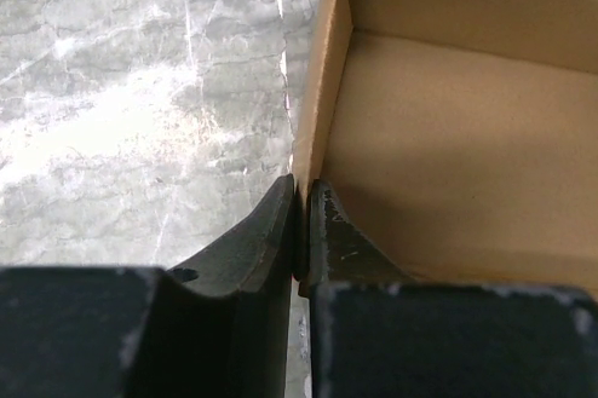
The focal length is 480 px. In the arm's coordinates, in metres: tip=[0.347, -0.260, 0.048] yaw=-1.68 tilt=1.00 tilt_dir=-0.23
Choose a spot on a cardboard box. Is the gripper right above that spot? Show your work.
Cardboard box: at (509, 109)
Where the gripper would land: (293, 189)
Offset right in the image ~ 0.091 m
Offset up in the image ~ 0.034 m
Image right, in the arm's axes = (cos(yaw), sin(yaw)) = (cos(-1.68), sin(-1.68)) = (-0.109, -0.994)
Image up, in the arm's axes = (-sin(yaw), cos(yaw)) = (0.994, -0.109)
Move = offset right * image right + offset up * image up = 0.091 * (-0.109, -0.994) + 0.034 * (0.994, -0.109) = (0.024, -0.094) m
Goal = tip + move = (0.347, -0.260) + (0.024, -0.094) = (0.371, -0.354) m
Distance to move = sqrt(0.024**2 + (-0.094)**2) = 0.097 m
Lined up (within 0.02 m)? 0.097 >= 0.02, so no
